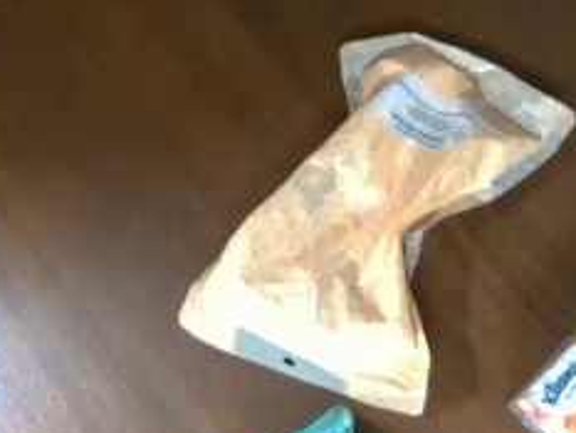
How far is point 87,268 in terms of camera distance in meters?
0.508

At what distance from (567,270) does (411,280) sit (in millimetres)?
86

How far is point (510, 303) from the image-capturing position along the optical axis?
1.463 feet

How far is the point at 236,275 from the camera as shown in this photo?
0.455 meters

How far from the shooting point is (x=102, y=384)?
48.4 centimetres

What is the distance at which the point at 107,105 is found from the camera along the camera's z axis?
538mm

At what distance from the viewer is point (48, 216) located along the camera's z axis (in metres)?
0.523

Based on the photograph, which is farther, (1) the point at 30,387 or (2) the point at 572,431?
(1) the point at 30,387

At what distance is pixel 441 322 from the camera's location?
17.76 inches

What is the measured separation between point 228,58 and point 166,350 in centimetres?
19.2

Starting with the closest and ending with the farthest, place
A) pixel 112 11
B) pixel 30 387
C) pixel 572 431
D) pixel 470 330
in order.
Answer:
1. pixel 572 431
2. pixel 470 330
3. pixel 30 387
4. pixel 112 11

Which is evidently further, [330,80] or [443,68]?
[330,80]

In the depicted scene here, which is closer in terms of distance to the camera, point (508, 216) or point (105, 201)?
point (508, 216)

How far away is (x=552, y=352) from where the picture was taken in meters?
0.434

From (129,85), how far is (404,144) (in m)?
0.194

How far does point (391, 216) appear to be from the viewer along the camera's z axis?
17.79 inches

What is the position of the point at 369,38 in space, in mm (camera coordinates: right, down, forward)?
(51, -112, 510)

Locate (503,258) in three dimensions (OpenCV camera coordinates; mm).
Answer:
(121, 24, 454)

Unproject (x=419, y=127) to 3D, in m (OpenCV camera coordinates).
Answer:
(0.075, -0.050, 0.461)

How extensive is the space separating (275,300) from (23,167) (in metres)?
0.210

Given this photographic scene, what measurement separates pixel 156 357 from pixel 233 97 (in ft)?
0.561

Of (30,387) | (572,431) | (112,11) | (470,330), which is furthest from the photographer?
(112,11)

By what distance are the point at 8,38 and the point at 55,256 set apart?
0.168 meters
